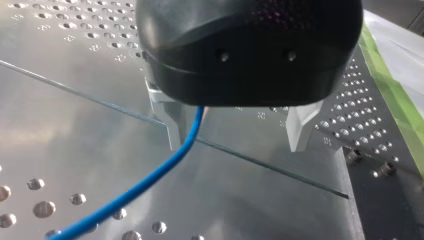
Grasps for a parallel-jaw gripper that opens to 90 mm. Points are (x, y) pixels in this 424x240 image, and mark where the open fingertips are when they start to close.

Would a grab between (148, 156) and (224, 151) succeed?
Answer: No

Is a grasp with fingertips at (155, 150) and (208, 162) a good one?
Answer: No

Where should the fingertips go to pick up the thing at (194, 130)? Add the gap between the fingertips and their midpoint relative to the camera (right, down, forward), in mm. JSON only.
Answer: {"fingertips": [[160, 137], [208, 171]], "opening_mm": 35, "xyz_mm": [-18, 14, 175]}

